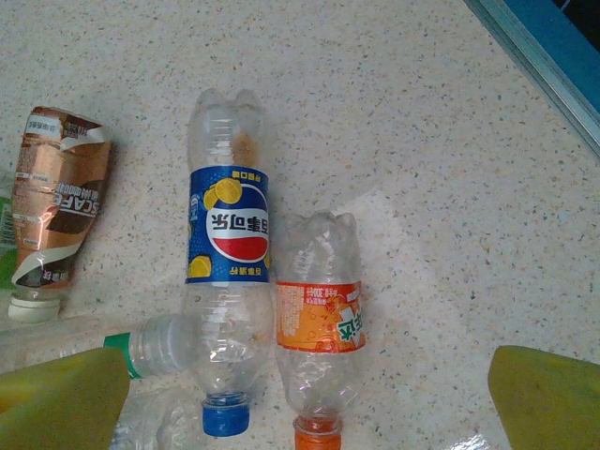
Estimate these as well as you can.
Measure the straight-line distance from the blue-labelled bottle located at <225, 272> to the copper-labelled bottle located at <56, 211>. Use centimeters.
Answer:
14.8 centimeters
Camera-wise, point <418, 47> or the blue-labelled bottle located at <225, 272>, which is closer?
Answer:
the blue-labelled bottle located at <225, 272>
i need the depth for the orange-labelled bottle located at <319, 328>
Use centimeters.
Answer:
21.9 centimeters
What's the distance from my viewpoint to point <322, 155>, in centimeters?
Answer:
29.8 centimeters
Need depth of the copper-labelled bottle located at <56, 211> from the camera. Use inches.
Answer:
10.8 inches
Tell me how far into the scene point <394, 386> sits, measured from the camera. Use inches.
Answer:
10.0 inches
